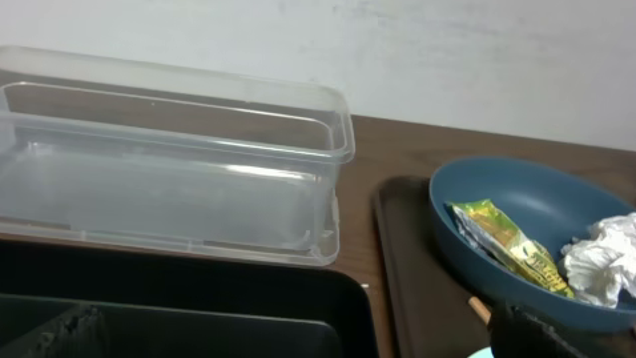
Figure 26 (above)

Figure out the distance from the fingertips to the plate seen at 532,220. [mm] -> roughly 403 mm
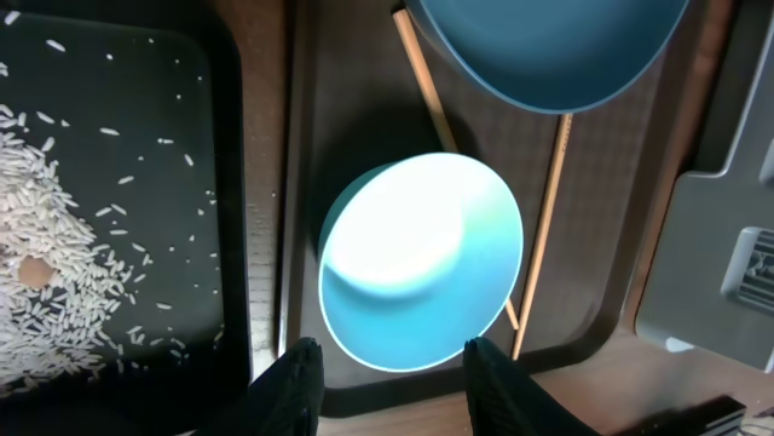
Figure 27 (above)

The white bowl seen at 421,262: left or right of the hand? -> right
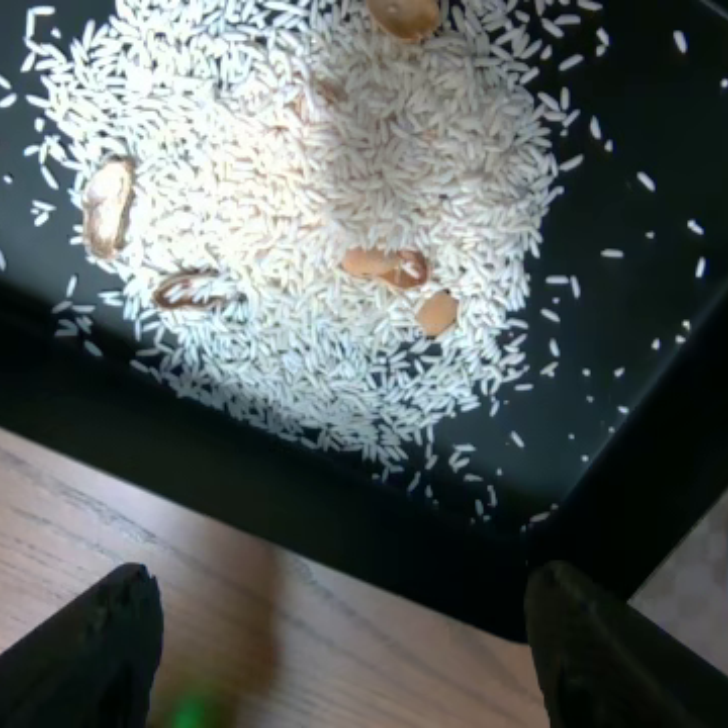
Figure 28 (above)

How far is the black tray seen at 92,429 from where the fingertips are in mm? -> roughly 112 mm
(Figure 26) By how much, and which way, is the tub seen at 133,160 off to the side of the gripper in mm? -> left: 119 mm
